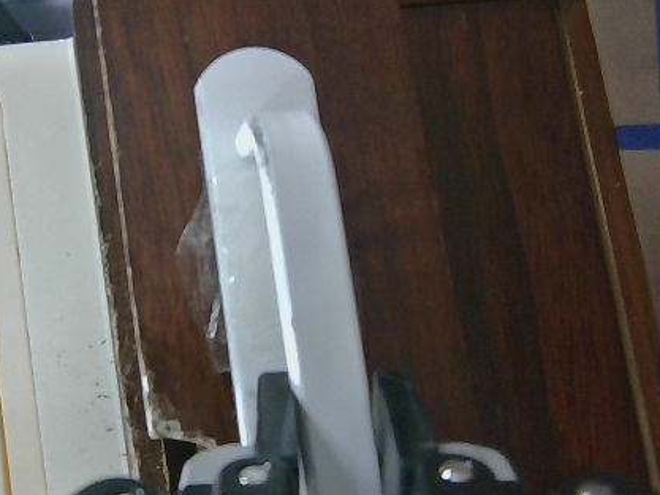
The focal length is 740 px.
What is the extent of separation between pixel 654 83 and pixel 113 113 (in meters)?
0.199

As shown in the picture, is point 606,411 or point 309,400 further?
point 606,411

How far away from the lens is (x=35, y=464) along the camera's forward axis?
25.3 centimetres

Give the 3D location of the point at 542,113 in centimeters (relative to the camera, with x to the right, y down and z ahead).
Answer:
(8.5, -5.4, 30.0)

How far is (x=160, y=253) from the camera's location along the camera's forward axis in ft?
0.615

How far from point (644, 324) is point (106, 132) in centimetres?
21.9

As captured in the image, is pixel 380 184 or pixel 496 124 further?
pixel 496 124

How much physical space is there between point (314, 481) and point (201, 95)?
9.5cm

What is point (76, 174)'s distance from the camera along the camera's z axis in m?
0.264

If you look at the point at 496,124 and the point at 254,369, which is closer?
the point at 254,369

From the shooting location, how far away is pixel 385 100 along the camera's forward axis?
8.05 inches

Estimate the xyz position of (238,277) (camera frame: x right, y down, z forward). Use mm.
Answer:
(-22, 7, 173)

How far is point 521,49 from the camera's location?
0.301 m

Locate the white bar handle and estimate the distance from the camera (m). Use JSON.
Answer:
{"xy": [295, 255], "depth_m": 0.149}

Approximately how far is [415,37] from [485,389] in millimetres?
139

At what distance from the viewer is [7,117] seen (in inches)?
10.34

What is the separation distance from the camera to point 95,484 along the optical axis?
0.343ft

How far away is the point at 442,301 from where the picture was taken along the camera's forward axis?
204mm
